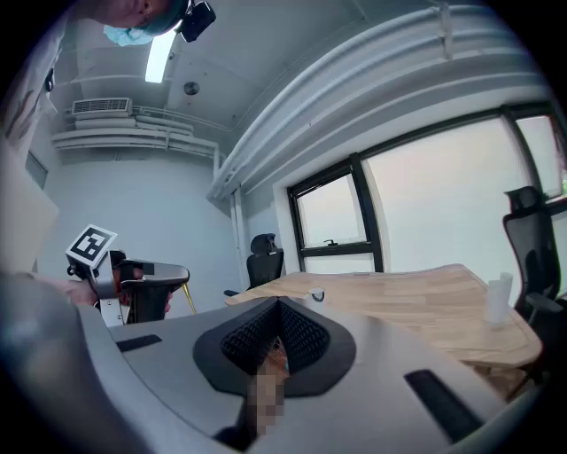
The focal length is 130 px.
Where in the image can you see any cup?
(315,296)
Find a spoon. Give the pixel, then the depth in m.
no spoon in view
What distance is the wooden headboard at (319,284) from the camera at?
not in this picture
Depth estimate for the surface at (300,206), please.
approx. 1.72 m
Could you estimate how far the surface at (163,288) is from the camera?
approx. 0.15 m
